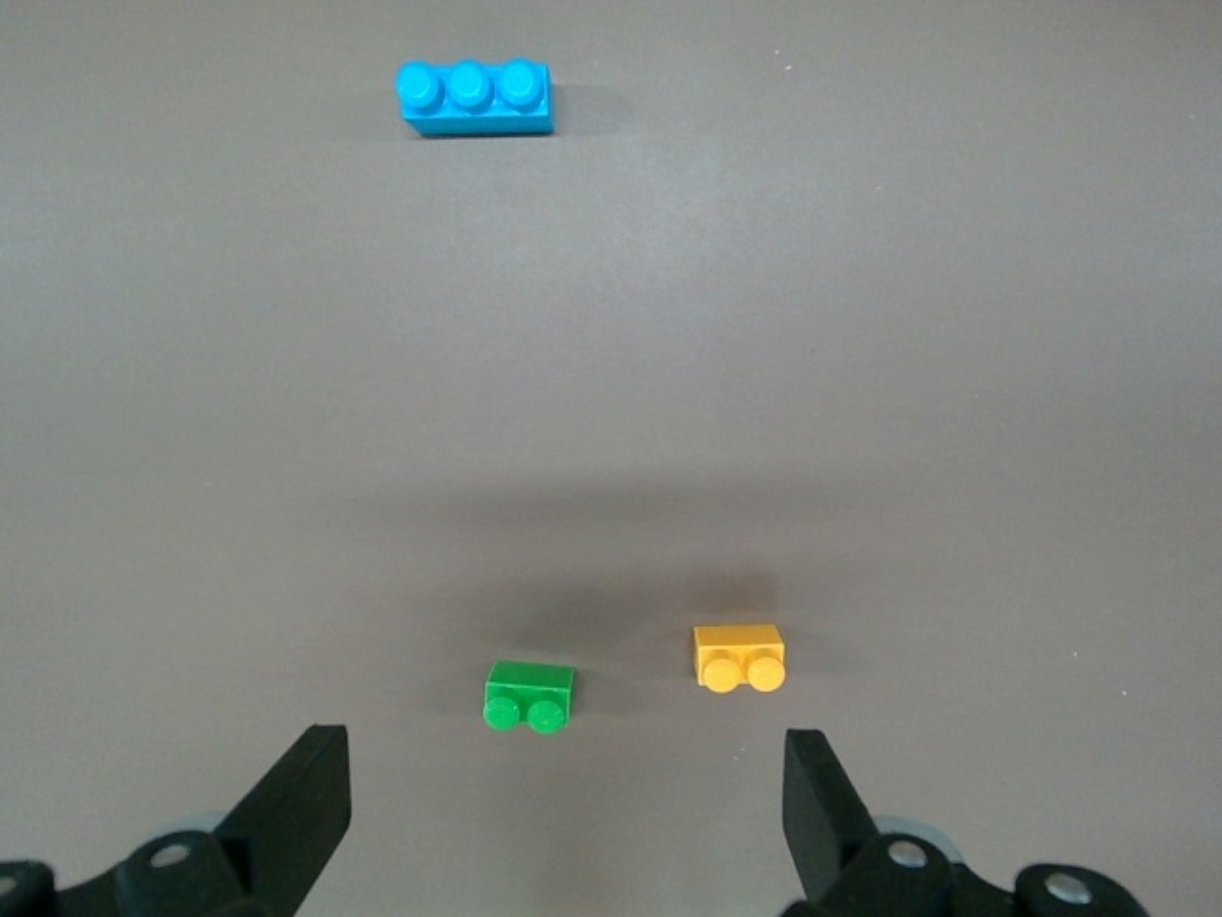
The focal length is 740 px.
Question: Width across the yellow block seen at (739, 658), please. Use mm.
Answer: approximately 64 mm

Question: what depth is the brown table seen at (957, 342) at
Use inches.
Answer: approximately 20.7 in

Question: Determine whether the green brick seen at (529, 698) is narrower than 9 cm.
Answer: yep

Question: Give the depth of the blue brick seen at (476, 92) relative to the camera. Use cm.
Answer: approximately 45.4 cm

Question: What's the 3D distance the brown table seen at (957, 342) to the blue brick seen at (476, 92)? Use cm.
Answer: approximately 36.7 cm

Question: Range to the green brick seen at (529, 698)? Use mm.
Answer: approximately 534 mm

